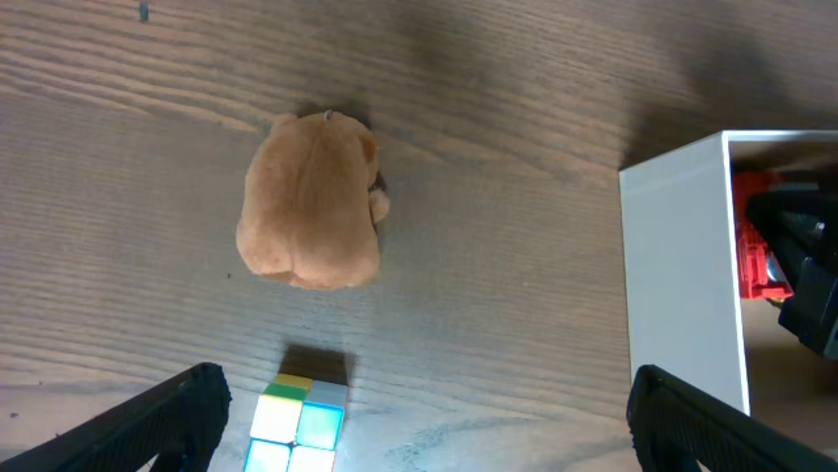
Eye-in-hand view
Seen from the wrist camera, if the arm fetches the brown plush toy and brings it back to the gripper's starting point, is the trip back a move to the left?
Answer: no
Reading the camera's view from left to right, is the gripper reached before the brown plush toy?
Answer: no
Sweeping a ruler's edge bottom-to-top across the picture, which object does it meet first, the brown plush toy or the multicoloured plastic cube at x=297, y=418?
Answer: the multicoloured plastic cube
